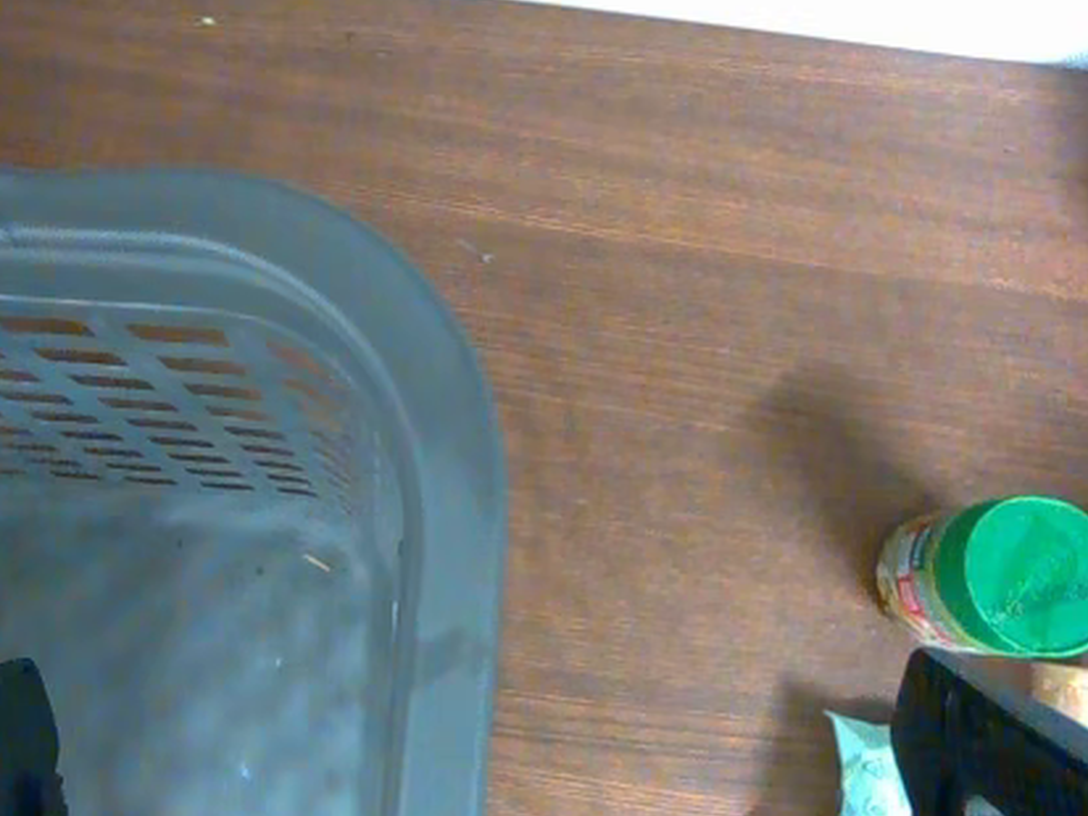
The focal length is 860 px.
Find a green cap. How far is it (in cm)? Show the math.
Position in the image: (1023, 559)
Edge pixels: (1027, 498), (1027, 654)
Size in pixels = 654 − 498 = 156 px
Physical size ≈ 6.4 cm
Distance = focal length × physical size ÷ size in pixels = 860 × 6.4 ÷ 156 = 35.3 cm
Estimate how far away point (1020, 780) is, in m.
0.071
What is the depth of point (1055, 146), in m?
0.498
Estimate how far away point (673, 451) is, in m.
0.453
